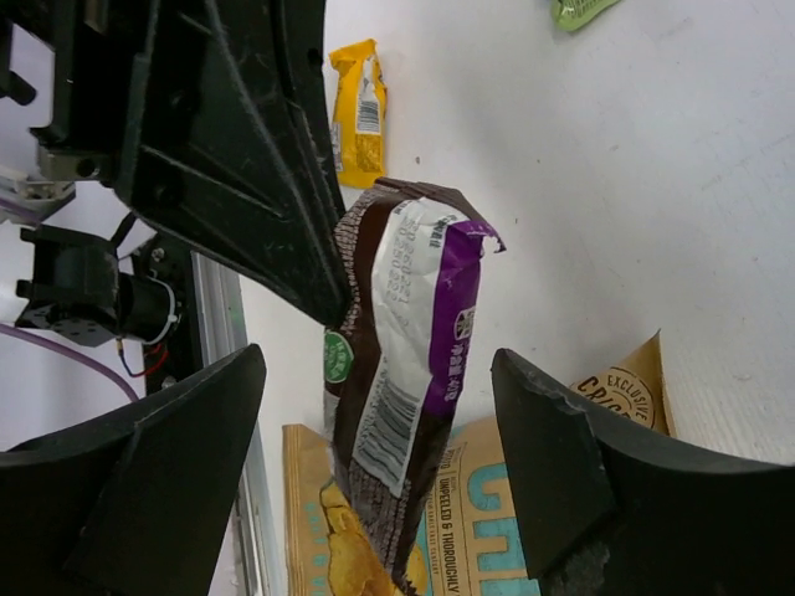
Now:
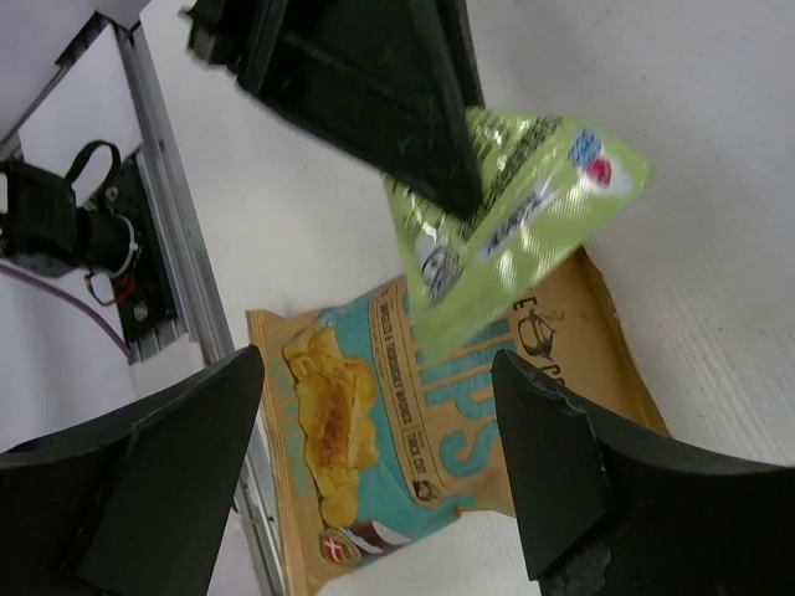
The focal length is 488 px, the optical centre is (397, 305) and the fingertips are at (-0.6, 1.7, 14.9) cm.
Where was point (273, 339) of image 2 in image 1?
[309, 468]
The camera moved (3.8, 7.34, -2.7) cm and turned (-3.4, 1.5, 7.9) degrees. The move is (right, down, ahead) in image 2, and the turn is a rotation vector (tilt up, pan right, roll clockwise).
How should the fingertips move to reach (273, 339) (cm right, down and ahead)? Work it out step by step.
In image 1: (309, 468)
Lens distortion: small
Corrected for the turn = (309, 468) rotated by (3.4, -1.5, -7.9) degrees = (319, 448)
Parallax in y = 448 - 339 = 109 px
Pixels from centre = 448 - 305 = 143 px
Depth = (focal length × move down - pixels from centre × move ahead) / parallax = (488 × 7.34 - 143 × (-2.7)) / 109 = (3581.92 - (-386.1)) / 109 = 3968.02 / 109 = 36.4 cm
Right of the camera = (x - centre x) × depth / focal length = (273 - 397) × 36.4 / 488 = -9.2 cm
Down from the camera = (y - centre y) × depth / focal length = (339 - 305) × 36.4 / 488 = 2.5 cm
Offset = (right, down, depth) - fingertips = (-9.2, 2.5, 36.4) - (-0.6, 1.7, 14.9) = (-8.6, 0.8, 21.5) cm
Would the fingertips close on that exact spot? no
